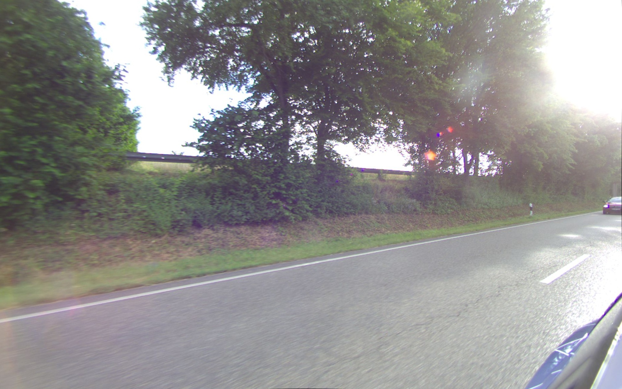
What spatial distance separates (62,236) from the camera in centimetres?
755

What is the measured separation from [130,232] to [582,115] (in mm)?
45476

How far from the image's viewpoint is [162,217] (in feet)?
29.1

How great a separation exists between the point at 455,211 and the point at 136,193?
18662 mm

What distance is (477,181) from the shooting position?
2531 cm

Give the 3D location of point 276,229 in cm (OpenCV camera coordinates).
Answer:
(-108, 131, 1134)

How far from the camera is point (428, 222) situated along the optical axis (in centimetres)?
1752

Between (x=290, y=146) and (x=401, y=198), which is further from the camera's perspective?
(x=401, y=198)

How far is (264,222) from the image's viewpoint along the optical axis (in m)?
11.4

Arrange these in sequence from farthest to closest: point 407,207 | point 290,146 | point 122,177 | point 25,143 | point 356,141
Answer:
point 407,207 → point 356,141 → point 290,146 → point 122,177 → point 25,143

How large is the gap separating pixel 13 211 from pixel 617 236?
18.2 meters

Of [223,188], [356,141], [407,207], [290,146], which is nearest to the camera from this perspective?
[223,188]

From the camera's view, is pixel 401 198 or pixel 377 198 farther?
pixel 401 198

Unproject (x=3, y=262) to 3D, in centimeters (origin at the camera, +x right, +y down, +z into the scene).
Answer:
(-624, 142, 662)

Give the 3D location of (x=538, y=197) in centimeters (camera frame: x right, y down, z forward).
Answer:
(2410, 66, 3339)

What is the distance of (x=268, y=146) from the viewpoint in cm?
1162

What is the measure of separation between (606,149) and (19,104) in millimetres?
59815

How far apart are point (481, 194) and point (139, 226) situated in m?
23.0

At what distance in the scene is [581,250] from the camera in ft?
27.6

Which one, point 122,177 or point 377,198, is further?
point 377,198

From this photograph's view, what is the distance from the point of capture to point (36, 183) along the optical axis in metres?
7.01

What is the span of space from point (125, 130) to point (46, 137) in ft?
32.5

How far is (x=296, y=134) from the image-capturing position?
46.1 ft
